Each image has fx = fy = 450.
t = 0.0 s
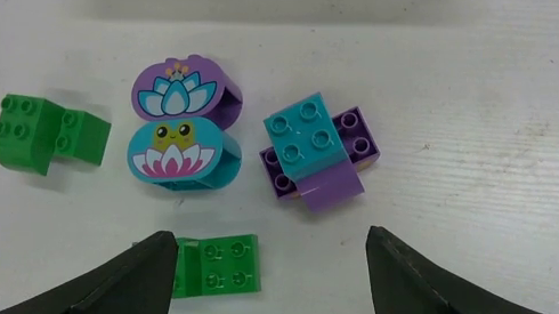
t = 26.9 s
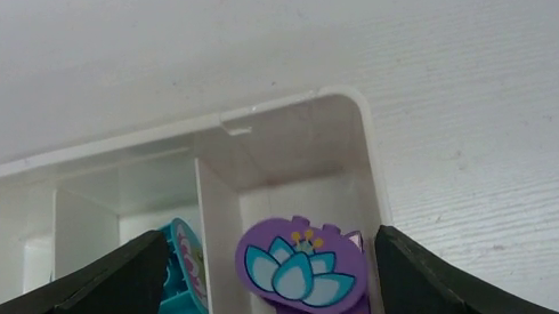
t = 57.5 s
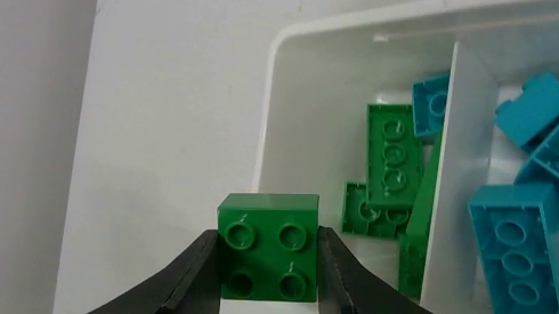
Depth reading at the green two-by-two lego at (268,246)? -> Approximately 140 millimetres.
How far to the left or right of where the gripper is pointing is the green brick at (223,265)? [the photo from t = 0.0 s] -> Around 29 millimetres left.
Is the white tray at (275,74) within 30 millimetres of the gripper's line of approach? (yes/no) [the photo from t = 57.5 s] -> Yes.
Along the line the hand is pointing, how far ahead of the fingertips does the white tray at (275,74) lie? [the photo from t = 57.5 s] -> About 113 millimetres, forward only.
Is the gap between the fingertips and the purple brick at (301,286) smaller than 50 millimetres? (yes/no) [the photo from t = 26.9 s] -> No.
